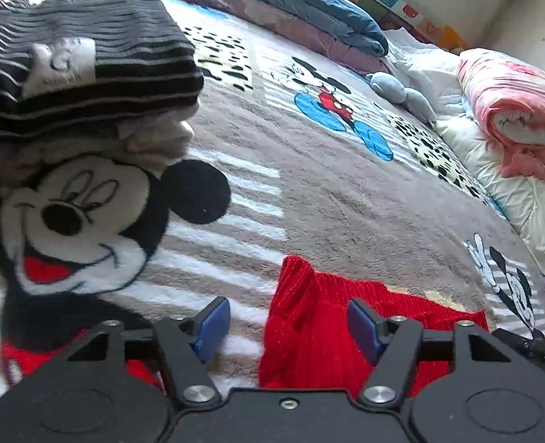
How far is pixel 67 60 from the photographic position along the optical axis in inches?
5.34

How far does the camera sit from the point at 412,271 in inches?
10.78

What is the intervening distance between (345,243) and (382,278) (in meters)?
0.04

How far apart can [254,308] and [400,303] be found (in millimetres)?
125

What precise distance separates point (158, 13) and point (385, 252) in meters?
0.30

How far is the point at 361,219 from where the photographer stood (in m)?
0.29

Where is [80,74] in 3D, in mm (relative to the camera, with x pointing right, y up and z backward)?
(-112, 86, -137)

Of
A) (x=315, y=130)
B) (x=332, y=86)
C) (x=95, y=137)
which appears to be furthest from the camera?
(x=332, y=86)

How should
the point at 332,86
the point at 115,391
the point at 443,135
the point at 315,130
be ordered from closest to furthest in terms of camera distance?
the point at 115,391 → the point at 315,130 → the point at 332,86 → the point at 443,135

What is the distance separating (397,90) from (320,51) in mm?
269

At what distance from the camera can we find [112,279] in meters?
0.14

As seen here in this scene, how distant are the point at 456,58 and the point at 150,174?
49.29 inches

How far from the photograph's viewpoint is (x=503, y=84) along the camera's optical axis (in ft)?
2.04

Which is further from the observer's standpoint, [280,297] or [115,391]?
[280,297]

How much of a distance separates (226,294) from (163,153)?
122 millimetres

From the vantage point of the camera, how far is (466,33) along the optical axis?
1232 mm

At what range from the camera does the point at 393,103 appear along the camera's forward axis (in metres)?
0.80

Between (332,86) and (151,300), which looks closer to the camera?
(151,300)

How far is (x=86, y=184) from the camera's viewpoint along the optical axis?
6.86 inches

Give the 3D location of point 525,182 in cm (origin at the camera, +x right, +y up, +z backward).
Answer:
(67.4, 11.4, -60.8)

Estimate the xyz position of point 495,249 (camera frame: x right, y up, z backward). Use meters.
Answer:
(0.397, -0.046, -0.442)

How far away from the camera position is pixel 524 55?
101.5 cm

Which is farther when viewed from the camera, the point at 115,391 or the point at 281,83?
the point at 281,83
